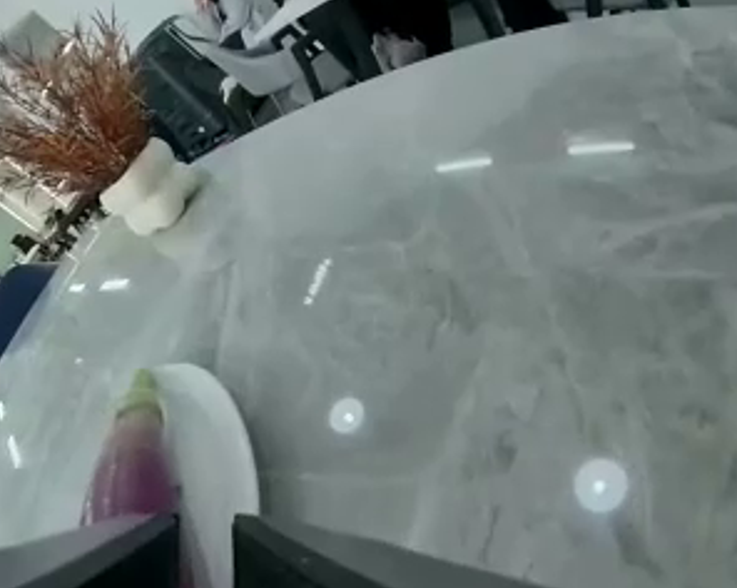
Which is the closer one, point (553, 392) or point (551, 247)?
point (553, 392)

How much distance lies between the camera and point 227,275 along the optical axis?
0.27 metres

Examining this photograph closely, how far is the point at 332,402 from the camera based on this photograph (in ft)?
0.54

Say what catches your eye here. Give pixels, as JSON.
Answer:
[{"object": "eggplant", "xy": [135, 457]}]

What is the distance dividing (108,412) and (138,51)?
325.0 cm

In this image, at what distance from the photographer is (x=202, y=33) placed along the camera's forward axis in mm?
2492

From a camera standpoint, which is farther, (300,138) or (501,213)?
(300,138)

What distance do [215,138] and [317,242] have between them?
311.3cm

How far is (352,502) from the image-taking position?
0.13 meters

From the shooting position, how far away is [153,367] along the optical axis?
236 millimetres

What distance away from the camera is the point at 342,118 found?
325mm

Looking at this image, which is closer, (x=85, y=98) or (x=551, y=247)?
(x=551, y=247)

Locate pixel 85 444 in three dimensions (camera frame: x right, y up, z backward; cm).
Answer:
(-21.6, -12.1, -22.4)

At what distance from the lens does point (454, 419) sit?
13.9 centimetres

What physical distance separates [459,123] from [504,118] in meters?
0.03

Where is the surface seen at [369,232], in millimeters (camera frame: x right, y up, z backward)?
(1, 34, -220)

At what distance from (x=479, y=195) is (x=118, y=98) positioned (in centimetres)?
33.8

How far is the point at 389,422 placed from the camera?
14.7 cm
